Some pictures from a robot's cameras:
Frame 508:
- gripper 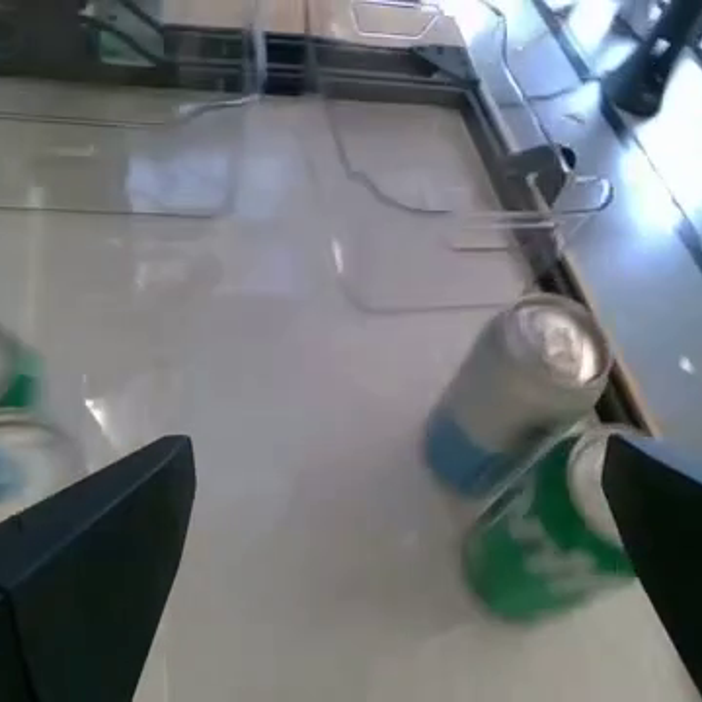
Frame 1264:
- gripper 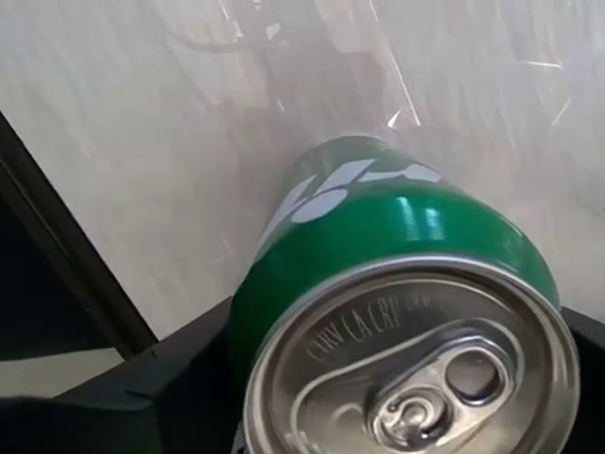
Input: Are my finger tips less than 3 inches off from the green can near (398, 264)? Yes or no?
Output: Yes.
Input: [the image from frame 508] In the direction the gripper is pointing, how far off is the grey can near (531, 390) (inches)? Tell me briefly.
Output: 6.7 inches ahead.
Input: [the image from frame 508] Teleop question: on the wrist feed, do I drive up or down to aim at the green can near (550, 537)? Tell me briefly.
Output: That's a move down.
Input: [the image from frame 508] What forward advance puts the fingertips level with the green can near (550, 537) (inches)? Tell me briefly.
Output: I'd say 5.1 inches.
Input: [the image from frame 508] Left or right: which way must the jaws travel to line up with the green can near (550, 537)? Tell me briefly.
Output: It's right for the green can near (550, 537).
